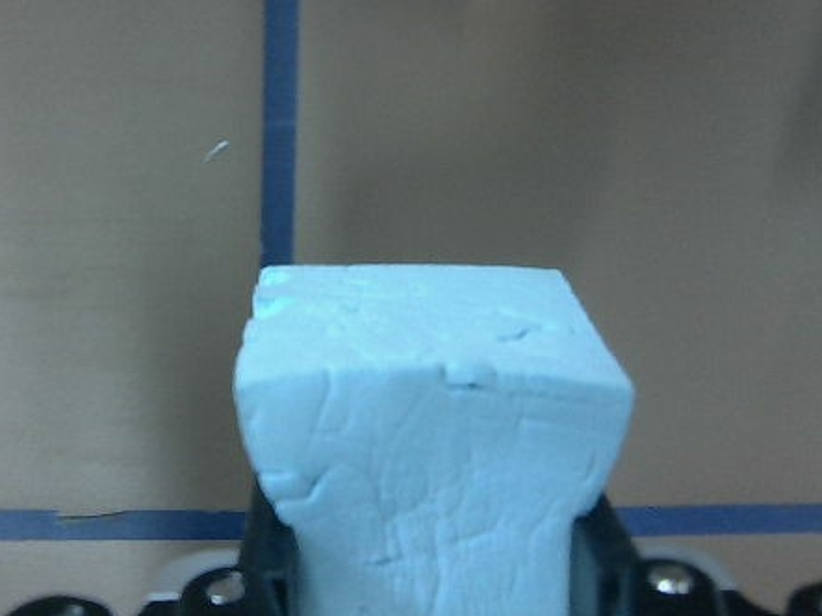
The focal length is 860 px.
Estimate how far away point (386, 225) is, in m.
0.263
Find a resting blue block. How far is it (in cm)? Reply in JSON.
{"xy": [433, 414], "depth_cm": 12.5}
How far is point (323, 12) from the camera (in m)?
0.253
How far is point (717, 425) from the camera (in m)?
0.276
